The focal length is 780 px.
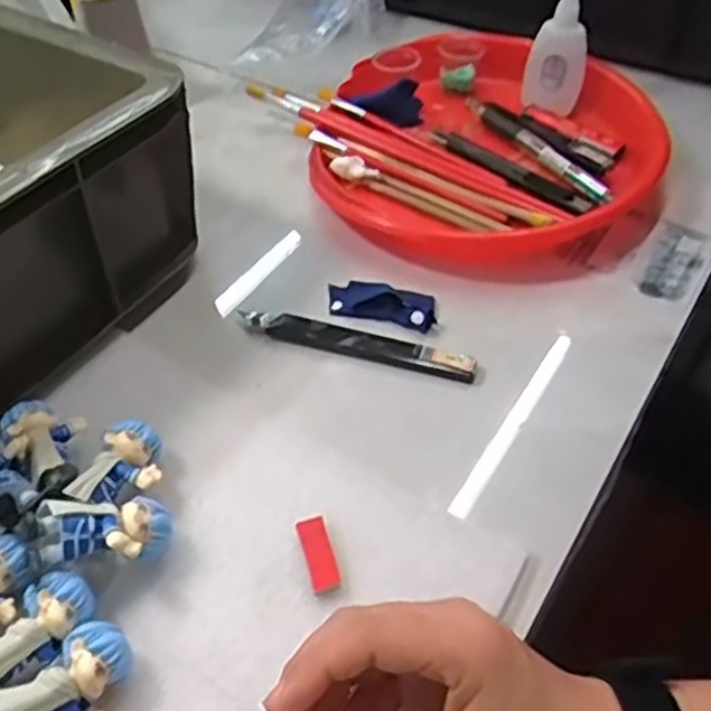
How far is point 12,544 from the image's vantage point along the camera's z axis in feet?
1.130

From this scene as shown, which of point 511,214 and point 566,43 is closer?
point 511,214

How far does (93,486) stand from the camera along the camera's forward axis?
0.359 m

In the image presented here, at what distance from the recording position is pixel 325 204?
530 millimetres

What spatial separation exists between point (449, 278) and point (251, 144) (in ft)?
0.684

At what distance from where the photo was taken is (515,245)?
18.92 inches

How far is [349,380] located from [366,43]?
0.383 metres

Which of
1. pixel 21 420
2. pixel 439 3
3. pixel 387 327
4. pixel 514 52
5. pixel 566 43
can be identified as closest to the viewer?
pixel 21 420

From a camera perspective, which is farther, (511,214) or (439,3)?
(439,3)

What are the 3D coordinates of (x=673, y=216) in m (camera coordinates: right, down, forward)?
(0.214, -0.094, 0.528)

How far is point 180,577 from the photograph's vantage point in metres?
0.359

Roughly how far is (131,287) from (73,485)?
14.3 cm

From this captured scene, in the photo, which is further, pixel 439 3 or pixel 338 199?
pixel 439 3

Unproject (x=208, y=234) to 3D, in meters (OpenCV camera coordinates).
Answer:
(-0.096, -0.079, 0.512)

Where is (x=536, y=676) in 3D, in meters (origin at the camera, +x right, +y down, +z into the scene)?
(0.063, 0.112, 0.276)

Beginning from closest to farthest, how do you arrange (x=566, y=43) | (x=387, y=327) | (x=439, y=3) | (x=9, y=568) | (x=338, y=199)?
(x=9, y=568)
(x=387, y=327)
(x=338, y=199)
(x=566, y=43)
(x=439, y=3)

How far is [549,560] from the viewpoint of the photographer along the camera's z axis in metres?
0.364

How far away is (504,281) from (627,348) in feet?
0.277

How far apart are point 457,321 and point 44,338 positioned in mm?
233

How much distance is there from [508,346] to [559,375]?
0.034 metres

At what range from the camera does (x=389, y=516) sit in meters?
0.374

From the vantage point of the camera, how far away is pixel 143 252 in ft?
1.537

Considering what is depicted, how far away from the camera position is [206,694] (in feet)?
1.065
